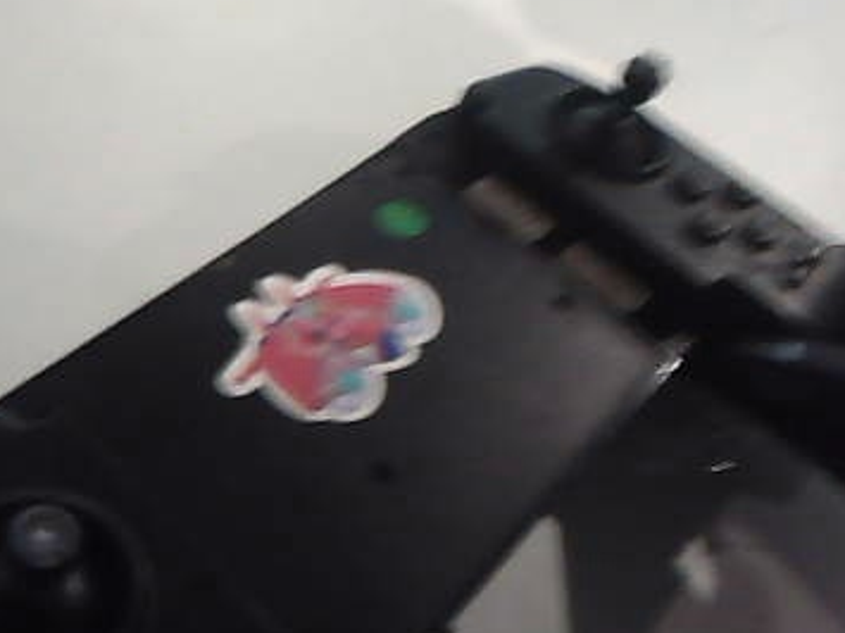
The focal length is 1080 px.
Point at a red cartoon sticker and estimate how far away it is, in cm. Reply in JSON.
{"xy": [327, 336], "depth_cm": 21.7}
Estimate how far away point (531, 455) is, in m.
0.21
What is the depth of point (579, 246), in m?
0.25
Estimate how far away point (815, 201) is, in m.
0.34
